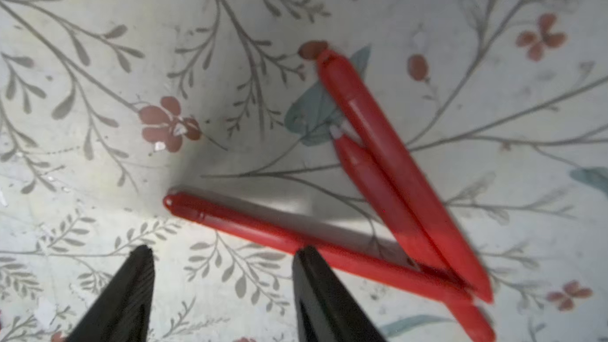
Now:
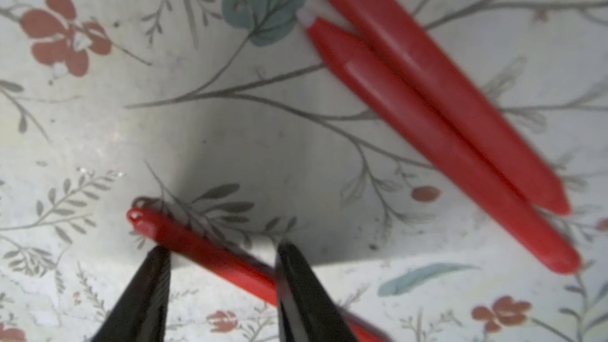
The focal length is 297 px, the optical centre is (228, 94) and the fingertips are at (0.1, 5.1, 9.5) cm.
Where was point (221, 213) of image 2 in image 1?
[259, 259]
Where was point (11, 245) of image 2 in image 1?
[87, 268]
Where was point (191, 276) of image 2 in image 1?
[226, 307]
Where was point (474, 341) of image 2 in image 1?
out of view
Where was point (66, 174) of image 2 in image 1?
[145, 218]
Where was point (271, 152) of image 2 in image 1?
[305, 218]
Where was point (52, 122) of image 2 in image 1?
[144, 181]
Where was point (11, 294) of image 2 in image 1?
[75, 308]
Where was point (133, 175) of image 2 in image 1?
[196, 225]
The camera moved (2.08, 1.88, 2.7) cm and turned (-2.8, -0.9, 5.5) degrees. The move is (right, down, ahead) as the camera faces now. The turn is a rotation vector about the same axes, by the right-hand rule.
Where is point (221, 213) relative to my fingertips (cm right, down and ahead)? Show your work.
Same point in image 1: (259, 259)
Lens distortion: small
Without the rotation = (259, 259) rotated by (2.8, 0.9, -5.5) degrees = (278, 237)
Parallax in x = 278 − 221 = 57 px
Pixels from centre = 278 − 228 = 50 px
Depth = (focal length × move right − pixels from centre × move ahead) / parallax = (297 × 2.08 − 50 × 2.7) / 57 = (617.76 − 135) / 57 = 482.76 / 57 = 8.5 cm
Right of the camera ≈ -0.2 cm
Down from the camera ≈ 3.2 cm
Offset = (right, down, depth) − fingertips = (-0.2, 3.2, 8.5) − (0.1, 5.1, 9.5) = (-0.3, -1.9, -1.0) cm
Between the fingers? no
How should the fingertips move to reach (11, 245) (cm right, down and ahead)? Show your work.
Same point in image 1: (87, 268)
Lens distortion: small
Without the rotation = (87, 268) rotated by (2.8, 0.9, -5.5) degrees = (112, 260)
Parallax in x = 112 − 11 = 101 px
Pixels from centre = 112 − 228 = -116 px
Depth = (focal length × move right − pixels from centre × move ahead) / parallax = (297 × 2.08 − (-116) × 2.7) / 101 = (617.76 − (-313.2)) / 101 = 930.96 / 101 = 9.2 cm
Right of the camera ≈ -6.8 cm
Down from the camera ≈ 4.4 cm
Offset = (right, down, depth) − fingertips = (-6.8, 4.4, 9.2) − (0.1, 5.1, 9.5) = (-6.9, -0.7, -0.3) cm
Between the fingers? no
